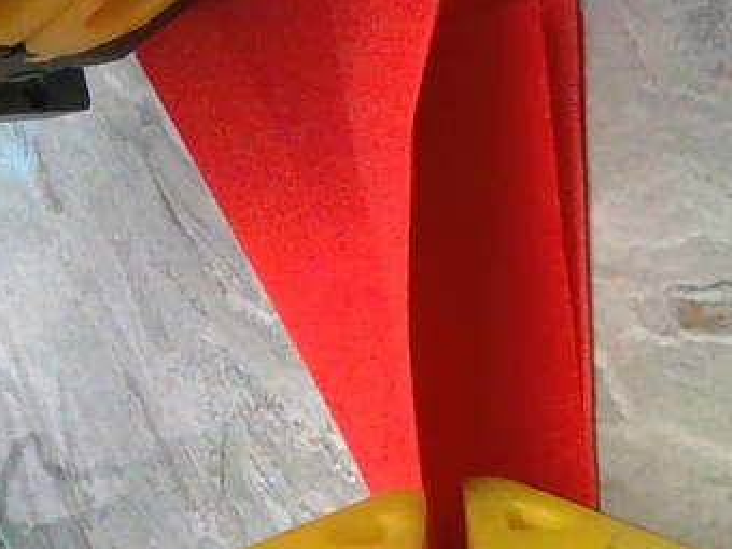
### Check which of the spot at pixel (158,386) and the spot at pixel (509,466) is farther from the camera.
spot at pixel (158,386)

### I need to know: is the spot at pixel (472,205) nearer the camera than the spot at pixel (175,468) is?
Yes.

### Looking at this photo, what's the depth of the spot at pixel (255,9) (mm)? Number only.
128

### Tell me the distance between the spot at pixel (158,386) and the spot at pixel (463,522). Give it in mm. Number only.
122

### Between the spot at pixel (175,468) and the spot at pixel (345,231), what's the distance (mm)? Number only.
101

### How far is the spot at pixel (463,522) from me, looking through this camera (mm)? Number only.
93

